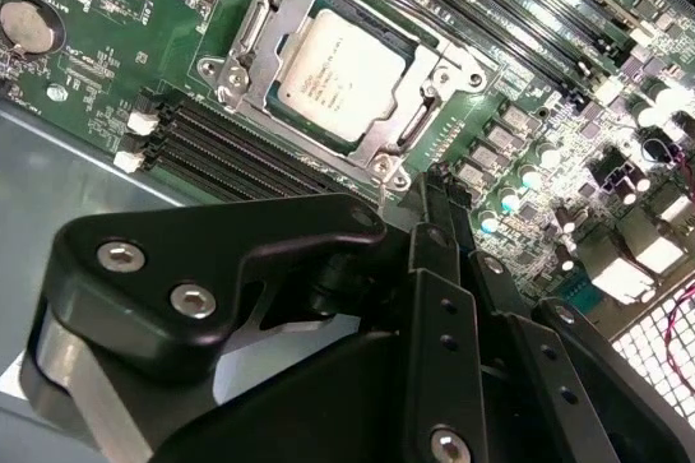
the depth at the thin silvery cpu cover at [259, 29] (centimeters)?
Maybe 19 cm.

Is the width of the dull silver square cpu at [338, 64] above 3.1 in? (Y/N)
N

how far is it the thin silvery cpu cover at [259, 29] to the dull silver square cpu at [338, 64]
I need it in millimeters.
Estimated: 32 mm.

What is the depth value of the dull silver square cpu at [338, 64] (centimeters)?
20 cm, roughly.

